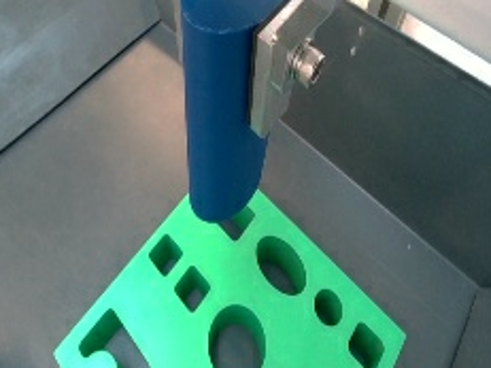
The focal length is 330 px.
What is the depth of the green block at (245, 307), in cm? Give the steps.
Actual size ≈ 27.8 cm
Edges: (92, 307), (377, 307)
Apparent size = 377 − 92 = 285 px
Distance = focal length × actual size / apparent size = 330 × 27.8 / 285 = 32.2 cm
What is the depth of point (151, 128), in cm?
49.1
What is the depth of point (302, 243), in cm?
35.2
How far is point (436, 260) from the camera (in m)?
0.39
